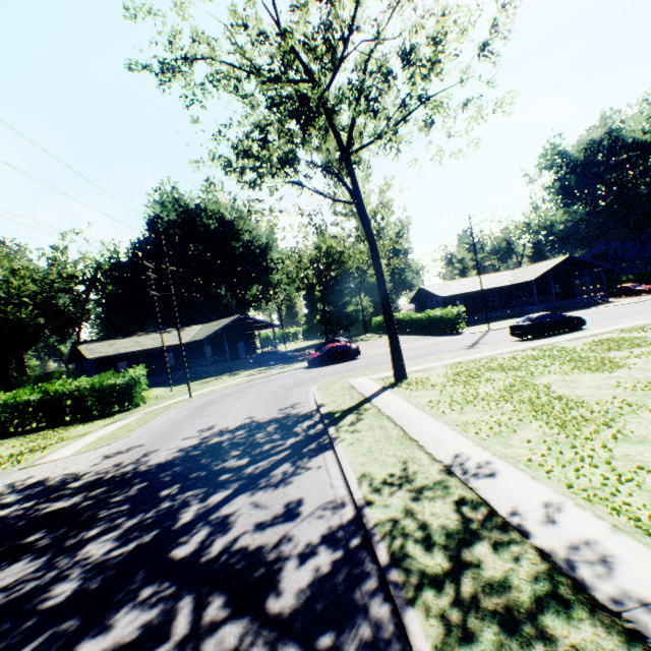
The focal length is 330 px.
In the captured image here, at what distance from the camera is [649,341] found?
51.5ft

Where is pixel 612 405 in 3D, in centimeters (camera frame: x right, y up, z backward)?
(793, -220, -898)

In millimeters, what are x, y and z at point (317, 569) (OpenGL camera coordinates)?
(-116, -3707, -4953)

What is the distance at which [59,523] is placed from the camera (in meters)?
7.91

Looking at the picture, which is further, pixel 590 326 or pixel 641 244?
pixel 641 244

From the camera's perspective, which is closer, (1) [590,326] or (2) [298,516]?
(2) [298,516]

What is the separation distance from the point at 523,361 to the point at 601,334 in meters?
7.72

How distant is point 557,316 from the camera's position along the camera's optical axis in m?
22.6

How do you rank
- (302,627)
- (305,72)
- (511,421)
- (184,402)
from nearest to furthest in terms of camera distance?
(302,627) < (511,421) < (305,72) < (184,402)

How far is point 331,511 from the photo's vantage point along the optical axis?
253 inches

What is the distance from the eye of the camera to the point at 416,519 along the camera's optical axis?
552 centimetres

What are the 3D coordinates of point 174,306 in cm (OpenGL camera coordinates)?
(-1091, 136, -2352)

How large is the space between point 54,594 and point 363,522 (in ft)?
17.3

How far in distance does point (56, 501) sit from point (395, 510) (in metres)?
9.66

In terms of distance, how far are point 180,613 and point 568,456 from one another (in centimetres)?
759

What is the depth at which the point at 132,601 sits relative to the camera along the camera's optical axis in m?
4.94

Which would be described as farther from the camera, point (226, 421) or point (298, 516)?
point (226, 421)

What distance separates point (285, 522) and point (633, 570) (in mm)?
5147

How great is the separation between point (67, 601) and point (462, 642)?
19.4 ft

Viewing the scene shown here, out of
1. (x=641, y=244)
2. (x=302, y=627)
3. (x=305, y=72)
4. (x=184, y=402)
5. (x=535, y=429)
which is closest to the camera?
(x=302, y=627)

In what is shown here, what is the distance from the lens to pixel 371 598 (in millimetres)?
4270

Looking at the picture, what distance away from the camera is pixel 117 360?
35.7 metres

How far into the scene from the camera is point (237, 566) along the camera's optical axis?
5.32 m
